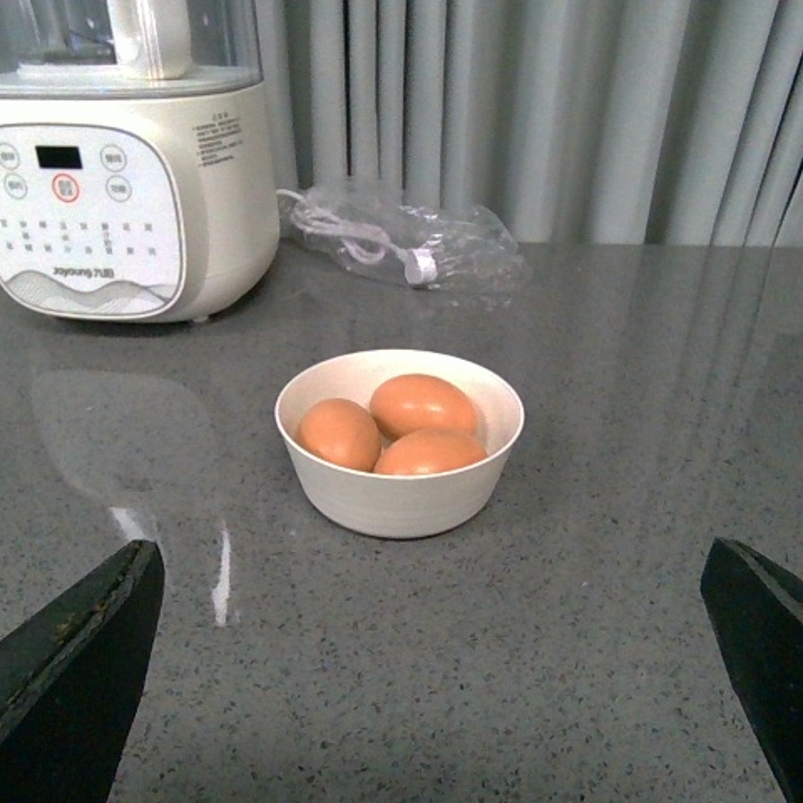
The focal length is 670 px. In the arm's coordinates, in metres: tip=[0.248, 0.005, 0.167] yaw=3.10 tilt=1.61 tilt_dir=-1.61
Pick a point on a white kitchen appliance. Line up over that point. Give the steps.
White kitchen appliance: at (121, 183)
Going straight down, the gripper lands: below the image
Error right in the image ≈ -0.170 m
Error up in the image ≈ 0.369 m
Image right, in the arm's axes = (cos(yaw), sin(yaw)) = (cos(3.10), sin(3.10)) = (-0.999, 0.042)
Image up, in the arm's axes = (-sin(yaw), cos(yaw)) = (-0.042, -0.999)
Move = error right · image right + error up · image up = -0.170 · (-0.999, 0.042) + 0.369 · (-0.042, -0.999) = (0.154, -0.376) m
New position = tip + move = (0.248, 0.005) + (0.154, -0.376) = (0.402, -0.371) m
Distance to move = √(0.154² + (-0.376)²) = 0.406 m
Lined up before moving (within 0.02 m)? 0.406 ≥ 0.02, so no
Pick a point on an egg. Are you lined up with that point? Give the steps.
Egg: at (337, 427)
Going straight down, the gripper lands: below the image
Error right in the image ≈ -0.025 m
Error up in the image ≈ 0.196 m
Image right, in the arm's axes = (cos(yaw), sin(yaw)) = (cos(3.10), sin(3.10)) = (-0.999, 0.042)
Image up, in the arm's axes = (-sin(yaw), cos(yaw)) = (-0.042, -0.999)
Move = error right · image right + error up · image up = -0.025 · (-0.999, 0.042) + 0.196 · (-0.042, -0.999) = (0.017, -0.197) m
New position = tip + move = (0.248, 0.005) + (0.017, -0.197) = (0.265, -0.192) m
Distance to move = √(0.017² + (-0.197)²) = 0.198 m
Lined up (within 0.02 m)? 0.198 ≥ 0.02, so no
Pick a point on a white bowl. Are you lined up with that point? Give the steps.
White bowl: at (367, 502)
Going straight down, the gripper lands: below the image
Error right in the image ≈ -0.012 m
Error up in the image ≈ 0.157 m
Image right, in the arm's axes = (cos(yaw), sin(yaw)) = (cos(3.10), sin(3.10)) = (-0.999, 0.042)
Image up, in the arm's axes = (-sin(yaw), cos(yaw)) = (-0.042, -0.999)
Move = error right · image right + error up · image up = -0.012 · (-0.999, 0.042) + 0.157 · (-0.042, -0.999) = (0.005, -0.157) m
New position = tip + move = (0.248, 0.005) + (0.005, -0.157) = (0.253, -0.152) m
Distance to move = √(0.005² + (-0.157)²) = 0.157 m
Lined up (within 0.02 m)? 0.157 ≥ 0.02, so no
